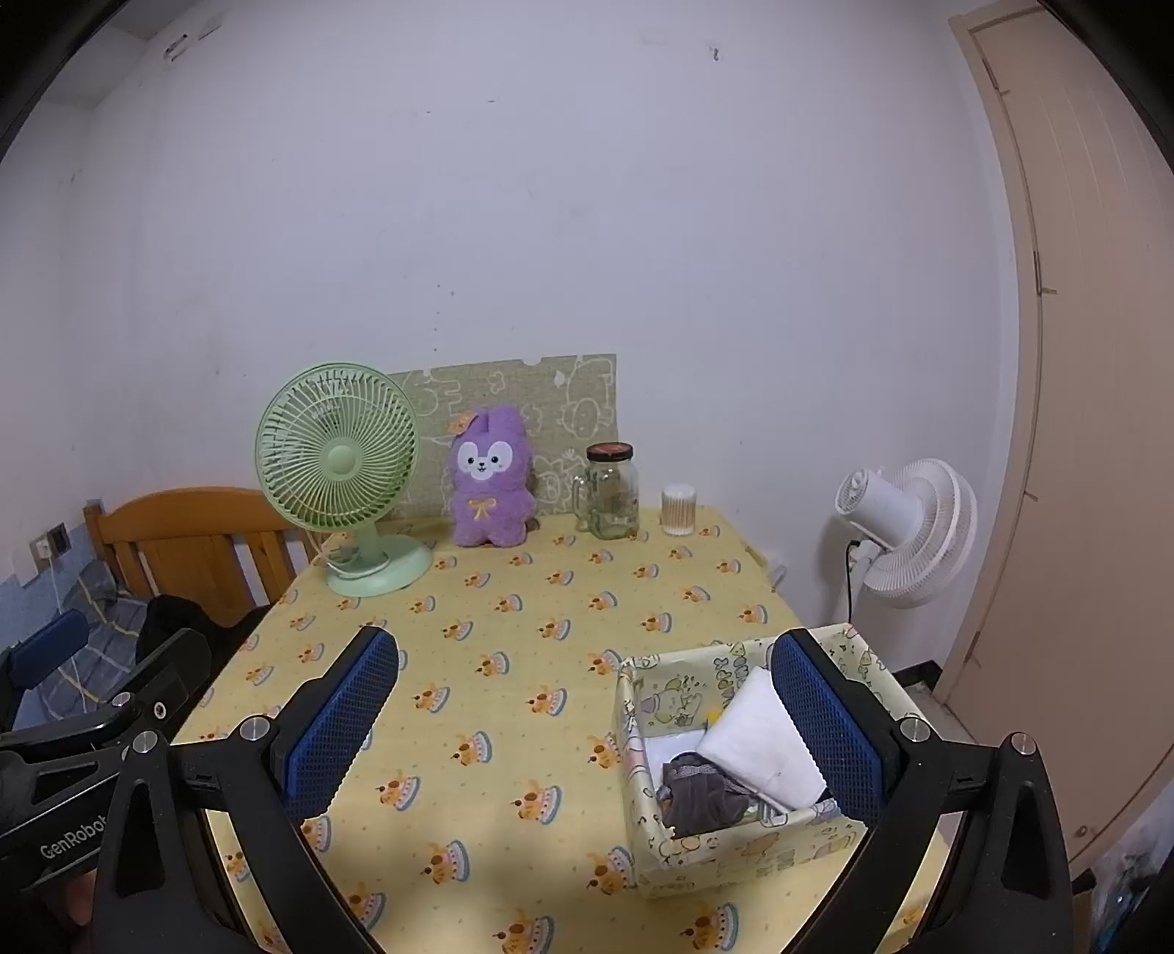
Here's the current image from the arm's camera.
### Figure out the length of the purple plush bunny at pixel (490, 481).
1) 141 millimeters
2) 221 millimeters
2

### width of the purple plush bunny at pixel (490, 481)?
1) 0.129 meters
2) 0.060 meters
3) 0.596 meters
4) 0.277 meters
1

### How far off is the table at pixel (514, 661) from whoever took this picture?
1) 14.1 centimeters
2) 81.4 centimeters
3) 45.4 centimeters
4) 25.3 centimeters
3

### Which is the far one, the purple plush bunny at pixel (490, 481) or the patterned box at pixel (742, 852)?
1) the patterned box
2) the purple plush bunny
2

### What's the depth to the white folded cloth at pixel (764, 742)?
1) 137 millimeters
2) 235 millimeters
2

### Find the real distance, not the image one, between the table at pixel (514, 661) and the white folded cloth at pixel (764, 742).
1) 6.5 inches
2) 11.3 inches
2

